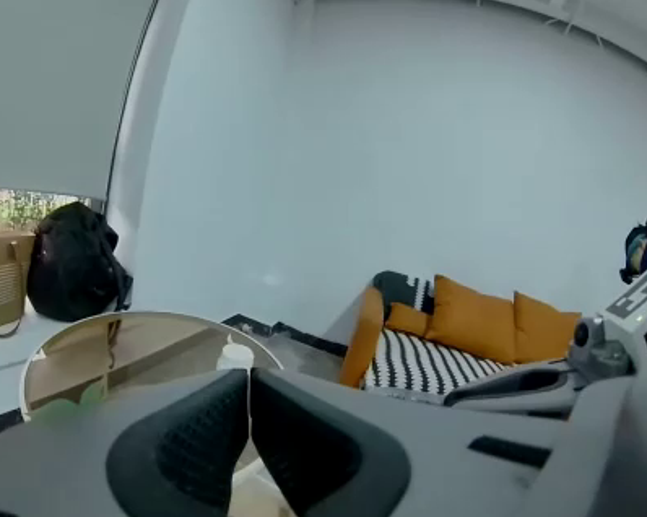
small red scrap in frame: false
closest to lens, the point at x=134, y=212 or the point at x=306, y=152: the point at x=134, y=212
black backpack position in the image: x=80, y=264
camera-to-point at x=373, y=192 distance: 1.6 meters
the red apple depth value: not in this picture
